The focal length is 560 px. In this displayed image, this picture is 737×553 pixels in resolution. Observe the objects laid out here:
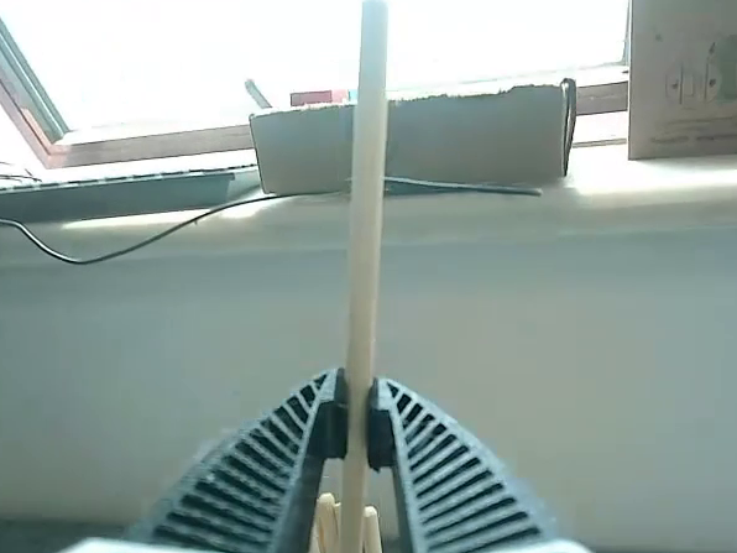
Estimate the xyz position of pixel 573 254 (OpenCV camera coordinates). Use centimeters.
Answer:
(12.3, -1.3, 33.0)

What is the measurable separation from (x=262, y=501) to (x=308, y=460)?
0.60 inches

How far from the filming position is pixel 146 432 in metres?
0.465

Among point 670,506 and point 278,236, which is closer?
point 278,236

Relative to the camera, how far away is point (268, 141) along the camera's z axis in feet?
1.066

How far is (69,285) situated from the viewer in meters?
0.430

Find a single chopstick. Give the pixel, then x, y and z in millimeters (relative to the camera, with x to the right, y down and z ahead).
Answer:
(367, 207), at (0, -14, 115)

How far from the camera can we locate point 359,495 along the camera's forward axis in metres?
0.135

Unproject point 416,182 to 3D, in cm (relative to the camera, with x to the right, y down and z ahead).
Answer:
(2.6, -5.2, 30.4)

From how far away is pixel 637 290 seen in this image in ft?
1.078

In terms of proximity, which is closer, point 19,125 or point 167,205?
point 167,205

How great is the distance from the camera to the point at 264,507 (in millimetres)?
87

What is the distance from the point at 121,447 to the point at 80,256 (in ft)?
0.653

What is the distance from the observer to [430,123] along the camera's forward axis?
0.953ft

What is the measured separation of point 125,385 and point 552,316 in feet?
1.092

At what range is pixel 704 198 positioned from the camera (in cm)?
27.4

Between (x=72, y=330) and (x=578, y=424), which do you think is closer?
(x=578, y=424)

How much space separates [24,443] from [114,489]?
0.300 ft
